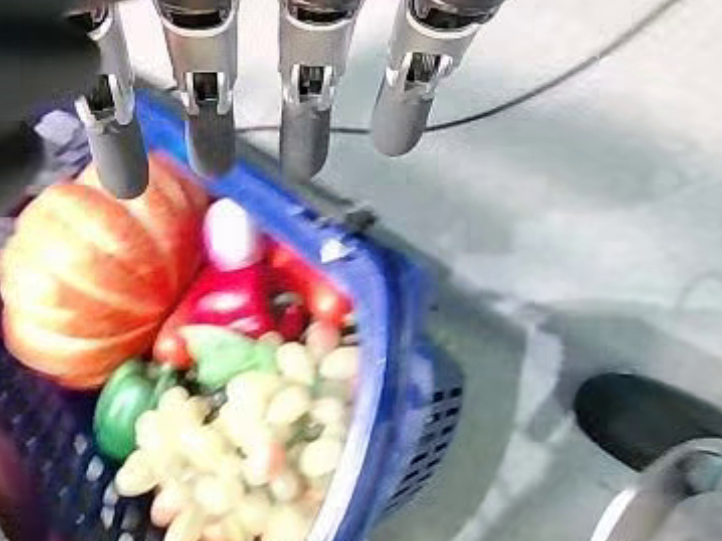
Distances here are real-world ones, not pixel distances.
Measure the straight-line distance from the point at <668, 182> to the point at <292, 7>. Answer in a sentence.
A straight line from the point at <668, 182> to the point at <292, 7> would be 56.2 cm long.
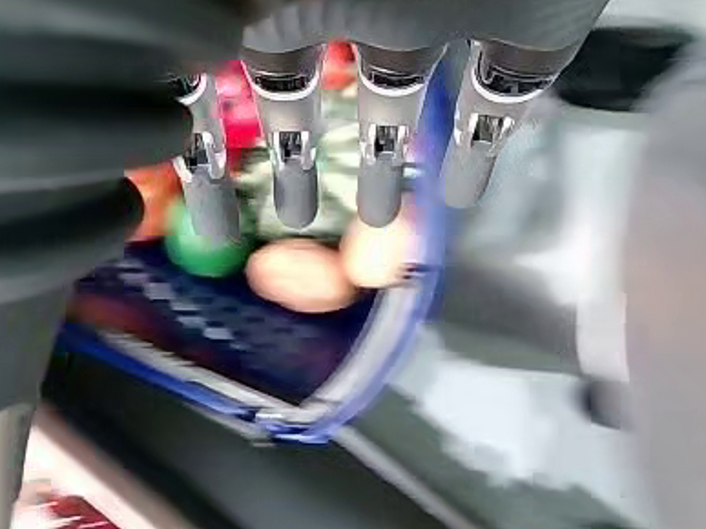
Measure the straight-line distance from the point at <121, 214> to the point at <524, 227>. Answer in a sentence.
A straight line from the point at <121, 214> to the point at <524, 227> would be 66.3 cm long.
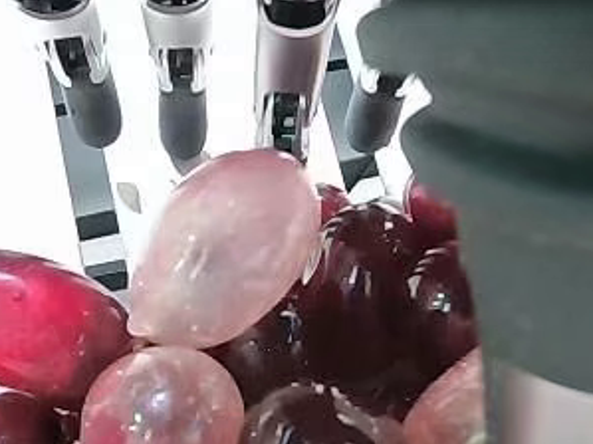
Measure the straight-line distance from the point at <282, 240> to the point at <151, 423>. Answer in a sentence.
A straight line from the point at <282, 240> to the point at <151, 423> would be 3.5 cm long.
